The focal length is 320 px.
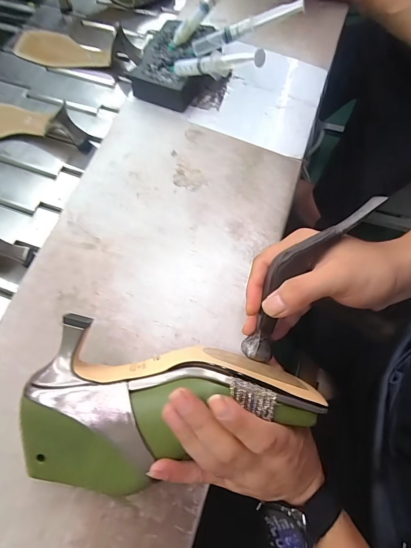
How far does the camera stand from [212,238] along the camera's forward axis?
0.361 meters

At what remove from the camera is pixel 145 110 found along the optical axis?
433 mm

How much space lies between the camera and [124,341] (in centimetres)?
32.4

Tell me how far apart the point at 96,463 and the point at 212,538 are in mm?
228

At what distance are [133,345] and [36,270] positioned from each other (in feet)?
0.445

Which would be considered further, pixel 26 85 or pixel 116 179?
pixel 26 85

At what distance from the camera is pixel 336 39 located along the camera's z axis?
49.7 centimetres

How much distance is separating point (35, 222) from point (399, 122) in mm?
708

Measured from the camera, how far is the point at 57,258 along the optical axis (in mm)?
351

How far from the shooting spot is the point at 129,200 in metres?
0.381

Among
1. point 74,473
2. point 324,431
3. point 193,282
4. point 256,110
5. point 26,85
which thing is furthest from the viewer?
point 26,85

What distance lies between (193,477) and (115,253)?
0.228 meters

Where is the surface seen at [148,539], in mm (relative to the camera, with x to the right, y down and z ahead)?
(-46, 216, 262)

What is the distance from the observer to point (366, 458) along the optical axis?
446 mm

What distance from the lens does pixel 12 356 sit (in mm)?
315

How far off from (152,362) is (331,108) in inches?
33.78

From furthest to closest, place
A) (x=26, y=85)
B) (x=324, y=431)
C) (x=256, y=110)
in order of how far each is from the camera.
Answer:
1. (x=26, y=85)
2. (x=324, y=431)
3. (x=256, y=110)

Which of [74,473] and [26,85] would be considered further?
[26,85]

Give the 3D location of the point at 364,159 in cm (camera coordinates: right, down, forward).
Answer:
(36.1, -26.1, 73.1)

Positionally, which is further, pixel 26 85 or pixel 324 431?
pixel 26 85

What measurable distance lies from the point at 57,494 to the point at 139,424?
109 mm

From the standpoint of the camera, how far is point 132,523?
0.266 metres

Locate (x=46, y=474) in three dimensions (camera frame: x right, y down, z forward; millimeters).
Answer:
(-125, 158, 254)
